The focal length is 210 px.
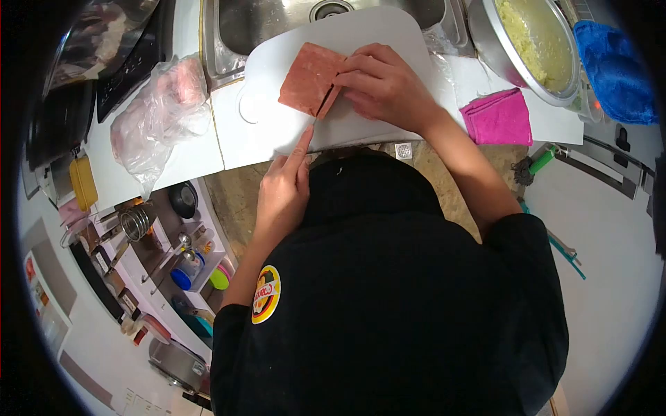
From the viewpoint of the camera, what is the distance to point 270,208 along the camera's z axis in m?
0.262

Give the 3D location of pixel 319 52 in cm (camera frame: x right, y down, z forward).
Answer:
(-2.9, -18.9, 21.6)

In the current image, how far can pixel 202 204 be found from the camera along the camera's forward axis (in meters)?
1.260

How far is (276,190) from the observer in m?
0.255

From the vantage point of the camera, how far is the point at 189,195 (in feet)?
3.876

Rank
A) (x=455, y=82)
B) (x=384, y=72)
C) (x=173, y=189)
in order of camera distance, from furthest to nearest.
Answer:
(x=173, y=189) → (x=455, y=82) → (x=384, y=72)

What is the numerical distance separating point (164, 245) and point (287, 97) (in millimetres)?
1261

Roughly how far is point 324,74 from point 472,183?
0.237 meters

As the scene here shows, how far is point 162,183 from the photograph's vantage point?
348 millimetres

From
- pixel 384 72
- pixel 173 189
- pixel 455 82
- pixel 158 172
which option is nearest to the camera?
pixel 384 72

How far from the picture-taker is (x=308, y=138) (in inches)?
10.71

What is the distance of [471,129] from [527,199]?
1.551 metres

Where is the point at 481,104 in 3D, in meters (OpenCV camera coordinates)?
(0.231, -0.165, 0.271)

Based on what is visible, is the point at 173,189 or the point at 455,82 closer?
the point at 455,82

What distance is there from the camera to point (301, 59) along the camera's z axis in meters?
0.217

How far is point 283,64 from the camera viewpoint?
25.6cm

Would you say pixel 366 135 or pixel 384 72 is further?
pixel 366 135

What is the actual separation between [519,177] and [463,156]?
1503mm

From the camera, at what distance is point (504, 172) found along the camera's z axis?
1214 mm

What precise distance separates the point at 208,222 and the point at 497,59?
1.697 metres

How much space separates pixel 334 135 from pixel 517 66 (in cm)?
28.7

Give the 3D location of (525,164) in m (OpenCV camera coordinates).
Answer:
(1.342, -0.289, 1.112)

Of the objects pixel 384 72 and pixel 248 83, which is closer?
pixel 384 72
